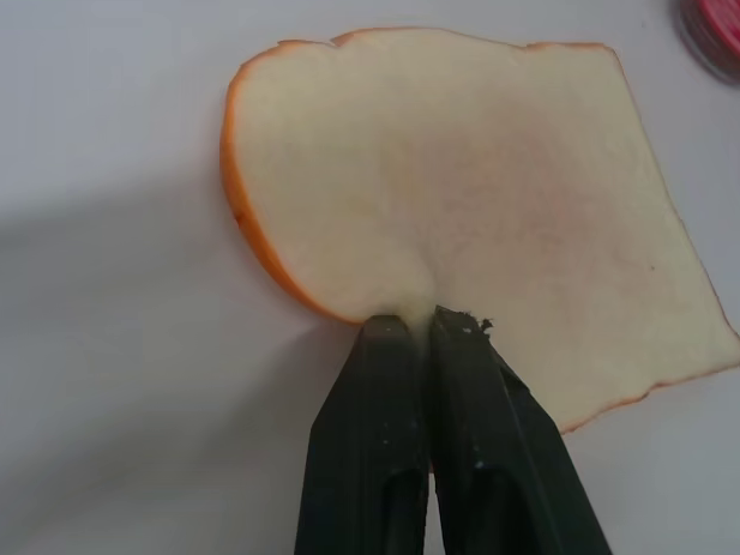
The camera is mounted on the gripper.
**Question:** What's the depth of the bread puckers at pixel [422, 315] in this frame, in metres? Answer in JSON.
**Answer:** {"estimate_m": 0.096}

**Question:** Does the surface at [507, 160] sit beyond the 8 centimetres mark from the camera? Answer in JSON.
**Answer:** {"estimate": true}

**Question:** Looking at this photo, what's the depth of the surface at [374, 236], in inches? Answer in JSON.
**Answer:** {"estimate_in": 3.9}

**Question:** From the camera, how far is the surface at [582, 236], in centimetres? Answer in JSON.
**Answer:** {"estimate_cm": 12.6}

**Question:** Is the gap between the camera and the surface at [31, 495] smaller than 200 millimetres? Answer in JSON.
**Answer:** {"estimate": true}

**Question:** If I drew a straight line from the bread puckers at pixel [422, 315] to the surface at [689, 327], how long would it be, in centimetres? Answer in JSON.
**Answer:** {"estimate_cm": 8.9}

